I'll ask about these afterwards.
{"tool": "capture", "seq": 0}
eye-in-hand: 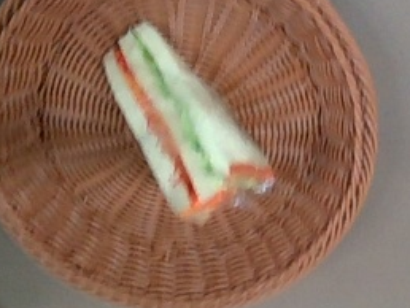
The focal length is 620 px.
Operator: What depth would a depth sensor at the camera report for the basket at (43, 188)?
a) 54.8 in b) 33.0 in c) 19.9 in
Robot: c) 19.9 in
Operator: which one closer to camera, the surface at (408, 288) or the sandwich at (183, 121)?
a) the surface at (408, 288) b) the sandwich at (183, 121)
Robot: b) the sandwich at (183, 121)
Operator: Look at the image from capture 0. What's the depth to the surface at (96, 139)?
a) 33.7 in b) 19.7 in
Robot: b) 19.7 in
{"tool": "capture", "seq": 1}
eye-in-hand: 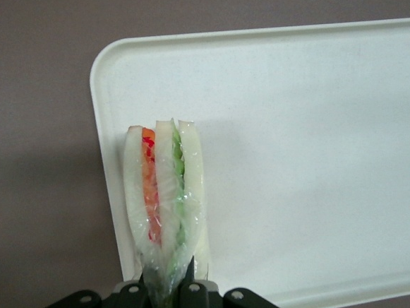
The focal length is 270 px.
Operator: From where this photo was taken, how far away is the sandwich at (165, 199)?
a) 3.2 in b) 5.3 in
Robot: b) 5.3 in
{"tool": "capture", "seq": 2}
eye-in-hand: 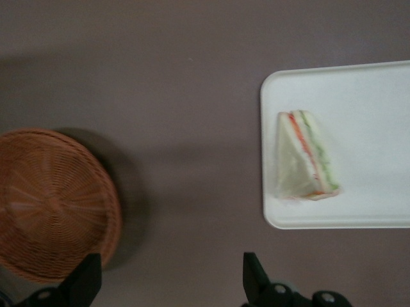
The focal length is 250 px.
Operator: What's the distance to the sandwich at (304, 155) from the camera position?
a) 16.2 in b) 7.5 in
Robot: a) 16.2 in
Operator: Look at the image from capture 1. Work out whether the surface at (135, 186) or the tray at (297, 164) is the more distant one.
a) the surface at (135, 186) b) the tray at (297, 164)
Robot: b) the tray at (297, 164)
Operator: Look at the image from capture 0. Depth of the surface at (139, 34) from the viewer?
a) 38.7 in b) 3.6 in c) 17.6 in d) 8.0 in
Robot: c) 17.6 in
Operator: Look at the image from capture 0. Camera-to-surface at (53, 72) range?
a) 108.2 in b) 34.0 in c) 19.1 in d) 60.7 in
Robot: c) 19.1 in
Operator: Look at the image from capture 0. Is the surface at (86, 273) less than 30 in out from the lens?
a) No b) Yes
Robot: b) Yes
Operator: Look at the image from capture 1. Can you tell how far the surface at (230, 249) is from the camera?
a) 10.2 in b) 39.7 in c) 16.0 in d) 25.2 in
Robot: a) 10.2 in
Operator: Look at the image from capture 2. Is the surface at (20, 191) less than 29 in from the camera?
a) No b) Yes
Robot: b) Yes
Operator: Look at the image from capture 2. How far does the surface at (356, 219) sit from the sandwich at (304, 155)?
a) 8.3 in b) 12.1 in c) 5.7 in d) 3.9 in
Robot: c) 5.7 in
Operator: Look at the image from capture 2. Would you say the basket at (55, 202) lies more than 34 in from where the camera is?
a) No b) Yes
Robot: a) No
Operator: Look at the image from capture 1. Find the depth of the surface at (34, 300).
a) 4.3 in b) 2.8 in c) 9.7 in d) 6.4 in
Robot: c) 9.7 in
